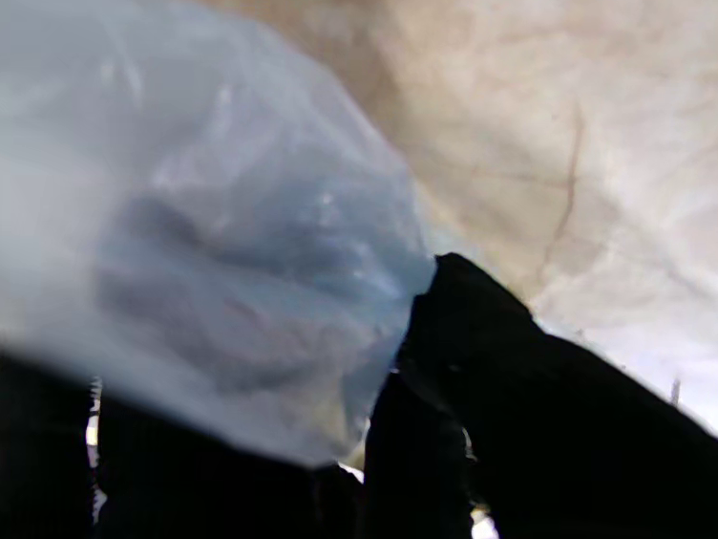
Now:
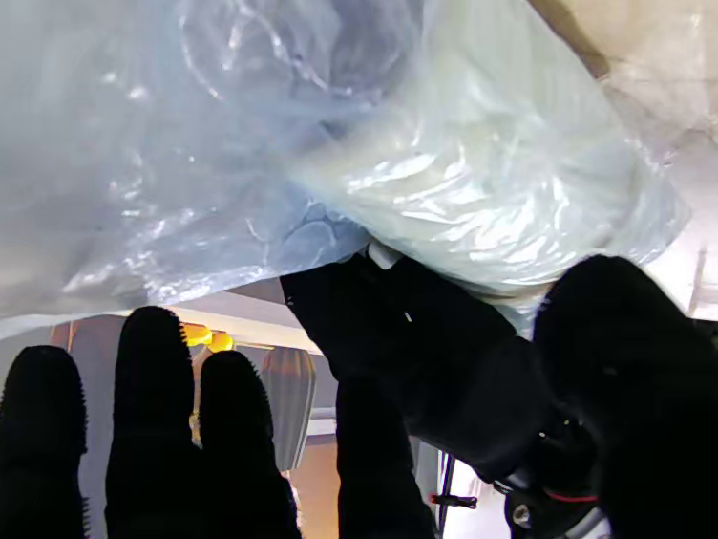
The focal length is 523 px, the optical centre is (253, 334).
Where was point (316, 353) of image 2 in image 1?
hidden
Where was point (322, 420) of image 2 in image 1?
out of view
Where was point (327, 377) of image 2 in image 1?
hidden
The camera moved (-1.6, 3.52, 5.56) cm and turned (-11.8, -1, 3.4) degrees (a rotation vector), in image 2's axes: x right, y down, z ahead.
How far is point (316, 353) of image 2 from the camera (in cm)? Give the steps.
In image 1: hidden, so can't triangulate
Depth by eye ~ 88.6 cm
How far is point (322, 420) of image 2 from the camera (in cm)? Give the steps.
In image 1: out of view, so can't triangulate
Depth by eye ~ 93.8 cm
